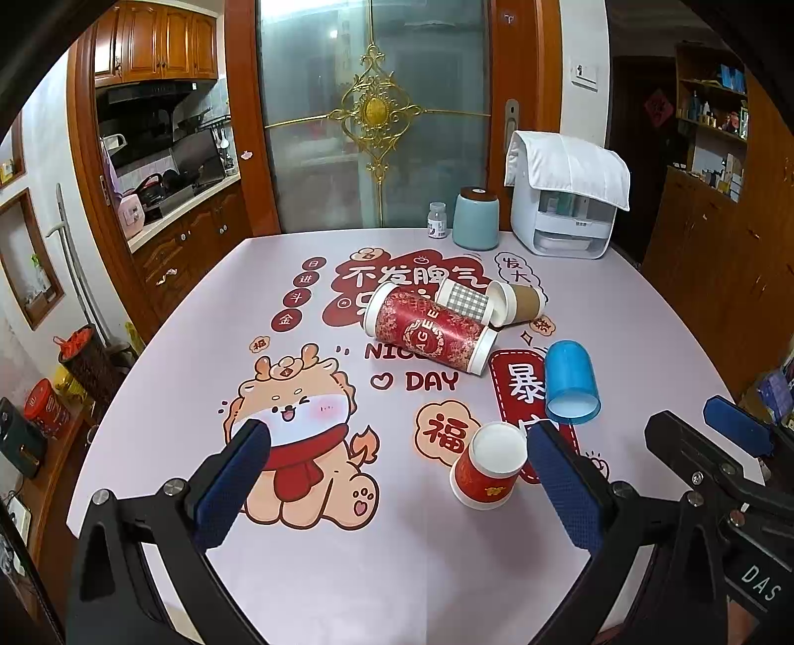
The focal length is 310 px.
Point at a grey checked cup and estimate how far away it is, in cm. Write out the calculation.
Pixel: (464, 303)
Edges: (438, 289), (492, 313)
Apparent span = √((492 - 438)² + (313 - 289)²) = 59 px
Actual span ≈ 8.7 cm
Distance from the camera = focal length × actual span / apparent span = 310 × 8.7 / 59 = 45.7 cm
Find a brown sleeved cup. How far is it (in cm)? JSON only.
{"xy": [519, 303], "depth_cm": 44.3}
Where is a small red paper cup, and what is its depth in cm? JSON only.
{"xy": [489, 469], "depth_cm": 22.9}
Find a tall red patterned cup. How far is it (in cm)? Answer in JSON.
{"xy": [430, 335], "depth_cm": 38.4}
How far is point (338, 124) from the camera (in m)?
0.652
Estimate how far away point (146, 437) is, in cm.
31.9
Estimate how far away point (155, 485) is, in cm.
26.7
